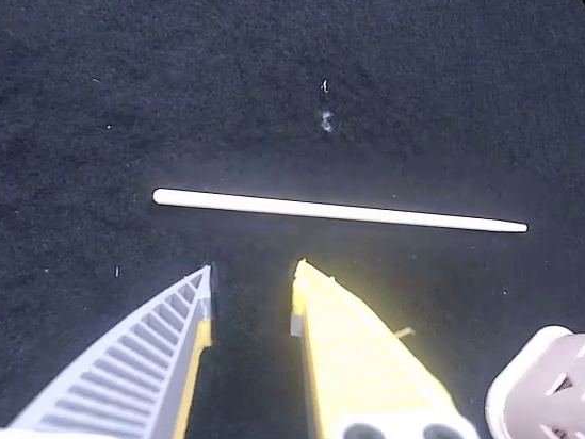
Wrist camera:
estimated depth of the surface at (319, 238): 20.5cm
estimated depth of the surface at (222, 269): 18.2cm
estimated depth of the surface at (261, 99): 21.0cm
estimated depth of the surface at (450, 49): 27.4cm
estimated depth of the surface at (376, 62): 24.7cm
estimated depth of the surface at (502, 421): 21.7cm
lens-to-surface at (196, 11) distance: 20.6cm
